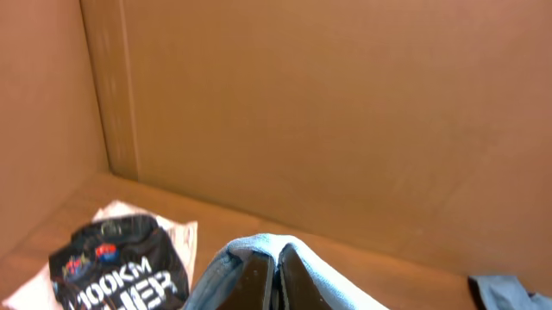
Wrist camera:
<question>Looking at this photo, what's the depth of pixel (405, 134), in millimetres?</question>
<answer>601</answer>
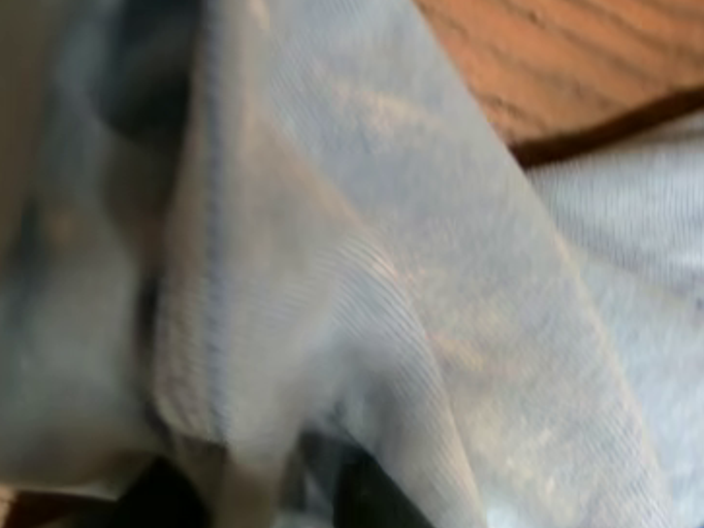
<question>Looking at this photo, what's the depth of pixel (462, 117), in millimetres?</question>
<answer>116</answer>
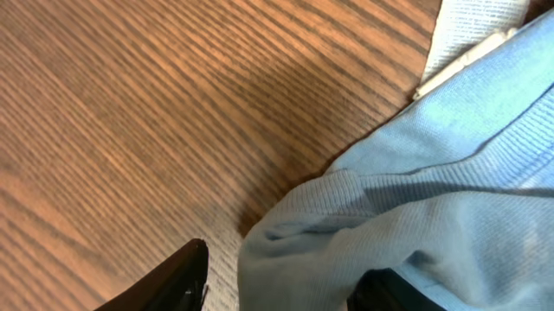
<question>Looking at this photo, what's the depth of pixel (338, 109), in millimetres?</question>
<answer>107</answer>
